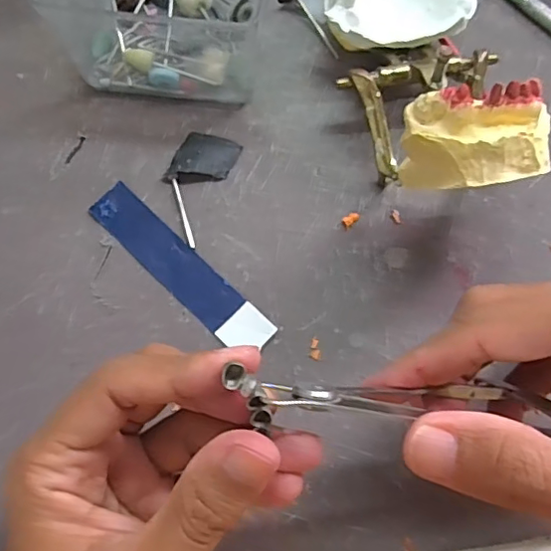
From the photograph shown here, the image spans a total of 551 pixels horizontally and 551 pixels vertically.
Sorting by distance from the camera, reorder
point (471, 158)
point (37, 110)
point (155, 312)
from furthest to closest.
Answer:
point (37, 110) → point (155, 312) → point (471, 158)

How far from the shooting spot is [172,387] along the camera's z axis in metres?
0.16

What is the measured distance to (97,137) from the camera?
0.28 metres

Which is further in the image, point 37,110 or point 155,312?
point 37,110

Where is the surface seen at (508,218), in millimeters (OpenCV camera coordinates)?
(112, -27, 269)

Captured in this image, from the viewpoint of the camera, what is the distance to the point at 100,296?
0.25 meters

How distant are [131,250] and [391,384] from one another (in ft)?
0.45

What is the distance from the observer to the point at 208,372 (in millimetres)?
159

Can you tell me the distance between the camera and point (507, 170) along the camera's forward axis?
0.20 m

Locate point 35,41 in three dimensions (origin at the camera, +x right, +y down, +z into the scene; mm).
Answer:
(-125, -122, 293)

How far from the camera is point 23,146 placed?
0.27m

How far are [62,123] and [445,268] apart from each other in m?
0.20

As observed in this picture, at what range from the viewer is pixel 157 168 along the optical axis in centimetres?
27.2

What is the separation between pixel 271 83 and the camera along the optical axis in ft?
0.95

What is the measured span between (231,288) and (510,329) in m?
0.13

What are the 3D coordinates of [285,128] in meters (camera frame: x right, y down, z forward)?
(0.005, -0.074, 0.282)

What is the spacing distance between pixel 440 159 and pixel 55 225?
173 millimetres

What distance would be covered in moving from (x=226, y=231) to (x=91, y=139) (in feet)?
0.27

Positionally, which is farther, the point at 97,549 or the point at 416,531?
the point at 416,531

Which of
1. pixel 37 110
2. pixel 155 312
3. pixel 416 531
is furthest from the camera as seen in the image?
pixel 37 110

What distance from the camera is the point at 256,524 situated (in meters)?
0.22

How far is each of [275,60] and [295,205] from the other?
0.08 meters

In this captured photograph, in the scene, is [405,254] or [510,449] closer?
[510,449]
